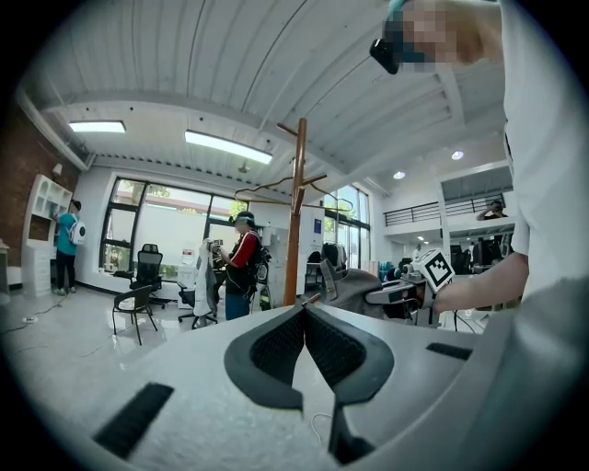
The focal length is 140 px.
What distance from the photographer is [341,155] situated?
2119 mm

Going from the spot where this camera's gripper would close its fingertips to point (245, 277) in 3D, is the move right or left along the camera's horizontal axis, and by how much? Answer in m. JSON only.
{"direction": "left", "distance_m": 0.533}

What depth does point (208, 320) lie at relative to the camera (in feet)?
6.128

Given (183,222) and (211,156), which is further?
(183,222)

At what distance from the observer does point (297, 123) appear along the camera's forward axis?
1571 mm

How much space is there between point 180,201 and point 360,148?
389.7 centimetres

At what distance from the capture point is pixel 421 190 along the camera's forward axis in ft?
16.794

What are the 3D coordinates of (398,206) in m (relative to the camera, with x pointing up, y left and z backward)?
(1.533, -5.262, -6.291)

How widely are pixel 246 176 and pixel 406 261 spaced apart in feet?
16.056

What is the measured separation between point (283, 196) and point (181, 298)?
3.233 metres

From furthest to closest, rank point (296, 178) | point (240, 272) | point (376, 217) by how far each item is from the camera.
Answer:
point (376, 217)
point (240, 272)
point (296, 178)

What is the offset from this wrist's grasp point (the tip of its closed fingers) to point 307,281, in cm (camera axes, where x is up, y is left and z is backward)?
(-126.3, -29.5, -380.5)

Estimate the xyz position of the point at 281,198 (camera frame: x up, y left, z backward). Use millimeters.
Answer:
(1024, 441, -3703)

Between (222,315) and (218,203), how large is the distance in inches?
99.81

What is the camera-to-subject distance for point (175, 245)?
8.423 feet

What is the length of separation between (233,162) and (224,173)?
53.7 centimetres

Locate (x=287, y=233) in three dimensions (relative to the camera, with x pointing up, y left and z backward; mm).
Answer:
(59, 227, -3216)

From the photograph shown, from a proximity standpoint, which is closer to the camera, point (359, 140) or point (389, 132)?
point (389, 132)

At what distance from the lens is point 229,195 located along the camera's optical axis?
3251mm

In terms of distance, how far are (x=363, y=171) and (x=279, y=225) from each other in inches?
93.53

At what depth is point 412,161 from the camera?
4797mm

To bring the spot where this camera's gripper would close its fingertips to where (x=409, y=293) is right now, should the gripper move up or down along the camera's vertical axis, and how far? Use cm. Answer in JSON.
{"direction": "down", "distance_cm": 6.8}

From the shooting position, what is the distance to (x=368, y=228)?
256.34 inches

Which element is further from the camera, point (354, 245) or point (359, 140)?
point (354, 245)

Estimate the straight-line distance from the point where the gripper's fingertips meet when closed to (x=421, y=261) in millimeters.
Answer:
280

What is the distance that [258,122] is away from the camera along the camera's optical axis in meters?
1.447

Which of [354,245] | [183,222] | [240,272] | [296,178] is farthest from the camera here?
[354,245]
